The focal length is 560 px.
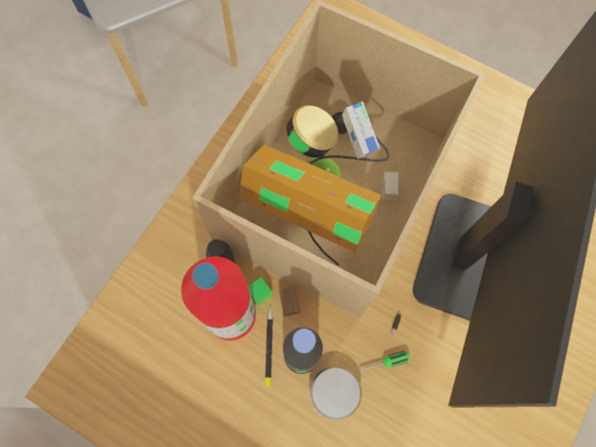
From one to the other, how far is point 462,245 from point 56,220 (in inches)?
59.76

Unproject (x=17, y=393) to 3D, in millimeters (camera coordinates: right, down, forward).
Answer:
(-896, 543, 1788)

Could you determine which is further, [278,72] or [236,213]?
[236,213]

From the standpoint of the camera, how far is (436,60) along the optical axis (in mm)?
902

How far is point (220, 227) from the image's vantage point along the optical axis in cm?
88.9

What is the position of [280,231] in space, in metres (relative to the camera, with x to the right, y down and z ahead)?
(-0.033, 0.015, 1.026)

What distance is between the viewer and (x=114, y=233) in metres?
1.960

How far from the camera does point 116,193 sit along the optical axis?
200.8cm

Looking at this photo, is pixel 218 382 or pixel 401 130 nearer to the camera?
pixel 218 382

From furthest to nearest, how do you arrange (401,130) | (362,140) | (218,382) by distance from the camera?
(401,130), (218,382), (362,140)

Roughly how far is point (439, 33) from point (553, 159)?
66.31 inches

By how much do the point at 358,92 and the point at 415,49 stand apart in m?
0.207

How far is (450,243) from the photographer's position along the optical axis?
1.015 metres

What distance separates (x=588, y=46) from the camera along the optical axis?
73.8cm

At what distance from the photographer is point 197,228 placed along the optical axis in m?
1.029

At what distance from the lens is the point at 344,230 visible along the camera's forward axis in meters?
0.844

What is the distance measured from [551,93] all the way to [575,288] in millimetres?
418
